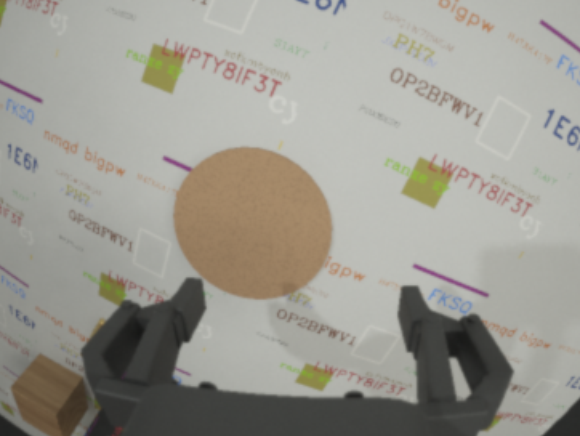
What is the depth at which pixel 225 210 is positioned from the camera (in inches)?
8.97

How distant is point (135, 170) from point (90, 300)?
0.127m

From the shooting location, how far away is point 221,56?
0.198m

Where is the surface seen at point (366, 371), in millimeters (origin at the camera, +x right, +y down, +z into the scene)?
(55, 116, 266)

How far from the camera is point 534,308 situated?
22.9cm

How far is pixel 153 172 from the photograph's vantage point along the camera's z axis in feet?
0.754

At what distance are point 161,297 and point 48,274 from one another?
11.2cm

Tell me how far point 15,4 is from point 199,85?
0.173 m

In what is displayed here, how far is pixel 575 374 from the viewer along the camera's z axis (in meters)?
0.248

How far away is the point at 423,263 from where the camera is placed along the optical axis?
0.745 feet

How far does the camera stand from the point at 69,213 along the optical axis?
0.827 feet

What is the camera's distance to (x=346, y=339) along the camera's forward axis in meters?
0.257

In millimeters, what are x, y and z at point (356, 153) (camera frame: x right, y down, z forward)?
(37, -36, 208)
